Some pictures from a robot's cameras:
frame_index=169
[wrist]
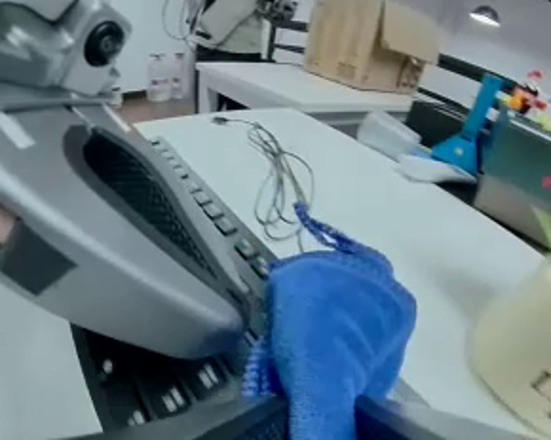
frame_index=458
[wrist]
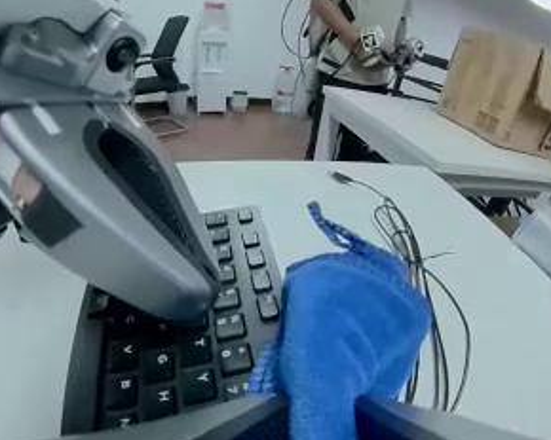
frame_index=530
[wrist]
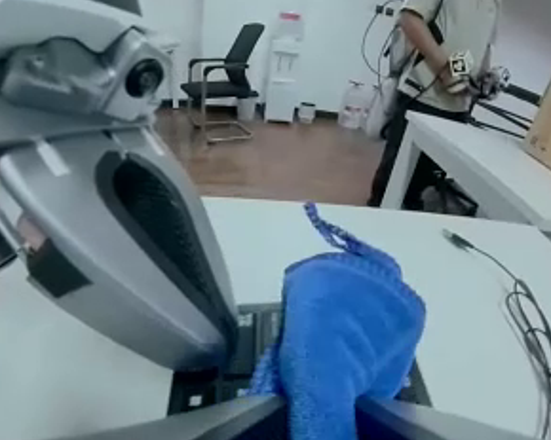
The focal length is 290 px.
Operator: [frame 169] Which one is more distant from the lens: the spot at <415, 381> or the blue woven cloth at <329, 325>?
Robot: The spot at <415, 381>.
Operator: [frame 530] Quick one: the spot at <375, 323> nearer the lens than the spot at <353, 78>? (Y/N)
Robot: Y.
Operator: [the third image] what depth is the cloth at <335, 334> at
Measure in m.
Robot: 0.100 m.
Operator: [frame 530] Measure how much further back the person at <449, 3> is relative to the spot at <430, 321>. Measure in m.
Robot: 0.723 m.
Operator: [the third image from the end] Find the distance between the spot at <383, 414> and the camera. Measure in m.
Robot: 0.076 m.
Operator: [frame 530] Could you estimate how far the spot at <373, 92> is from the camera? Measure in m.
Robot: 3.026 m.
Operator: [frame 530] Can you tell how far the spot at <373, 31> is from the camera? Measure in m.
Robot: 2.716 m.
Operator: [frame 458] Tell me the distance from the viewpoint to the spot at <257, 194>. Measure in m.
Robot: 0.305 m.
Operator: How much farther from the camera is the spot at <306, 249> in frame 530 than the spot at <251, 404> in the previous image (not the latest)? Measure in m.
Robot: 0.151 m.
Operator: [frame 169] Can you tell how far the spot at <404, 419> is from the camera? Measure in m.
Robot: 0.070 m.
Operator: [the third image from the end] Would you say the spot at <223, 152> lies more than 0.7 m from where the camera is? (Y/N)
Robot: N.
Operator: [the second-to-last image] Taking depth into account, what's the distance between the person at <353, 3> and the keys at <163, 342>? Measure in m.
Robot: 1.439 m.
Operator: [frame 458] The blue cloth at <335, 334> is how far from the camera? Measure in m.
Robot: 0.100 m.
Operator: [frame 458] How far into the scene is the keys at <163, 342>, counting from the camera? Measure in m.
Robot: 0.138 m.
